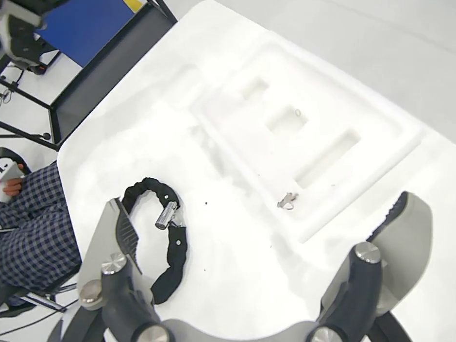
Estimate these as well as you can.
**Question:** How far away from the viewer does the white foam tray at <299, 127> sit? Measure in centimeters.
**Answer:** 33.2 centimeters

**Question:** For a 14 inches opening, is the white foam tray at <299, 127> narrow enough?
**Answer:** Yes

